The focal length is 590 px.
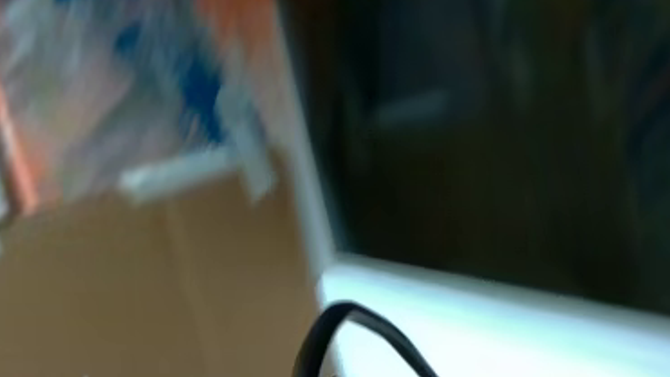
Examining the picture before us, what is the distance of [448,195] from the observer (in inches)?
52.24

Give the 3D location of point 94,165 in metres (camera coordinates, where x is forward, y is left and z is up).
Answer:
(0.874, 0.367, 0.036)

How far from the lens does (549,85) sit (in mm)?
1425

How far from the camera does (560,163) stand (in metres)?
1.45

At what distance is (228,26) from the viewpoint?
0.99m

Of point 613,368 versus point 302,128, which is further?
point 302,128

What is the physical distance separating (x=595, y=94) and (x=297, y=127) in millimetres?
787

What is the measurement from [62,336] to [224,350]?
0.864ft

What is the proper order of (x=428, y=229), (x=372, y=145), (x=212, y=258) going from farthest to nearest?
1. (x=428, y=229)
2. (x=372, y=145)
3. (x=212, y=258)

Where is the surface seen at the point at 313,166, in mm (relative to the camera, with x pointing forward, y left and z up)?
(1057, 41, 37)

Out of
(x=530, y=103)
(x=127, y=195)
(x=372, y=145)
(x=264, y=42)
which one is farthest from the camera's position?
(x=530, y=103)

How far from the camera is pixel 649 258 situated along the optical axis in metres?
1.44

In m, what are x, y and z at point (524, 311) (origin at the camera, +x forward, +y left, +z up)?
(0.679, -0.215, -0.141)

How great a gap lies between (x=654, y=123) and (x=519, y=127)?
0.30 meters

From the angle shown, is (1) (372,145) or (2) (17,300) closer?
(2) (17,300)

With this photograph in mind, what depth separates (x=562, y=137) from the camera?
4.740ft

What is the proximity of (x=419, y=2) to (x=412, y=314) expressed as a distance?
71.5 centimetres

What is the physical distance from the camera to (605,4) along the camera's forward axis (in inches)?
54.91

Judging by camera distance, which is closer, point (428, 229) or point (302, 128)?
point (302, 128)

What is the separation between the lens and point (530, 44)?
1.40m

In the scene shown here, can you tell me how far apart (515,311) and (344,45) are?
26.60 inches

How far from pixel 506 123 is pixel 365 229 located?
1.465 feet

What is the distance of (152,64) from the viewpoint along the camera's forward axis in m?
0.92
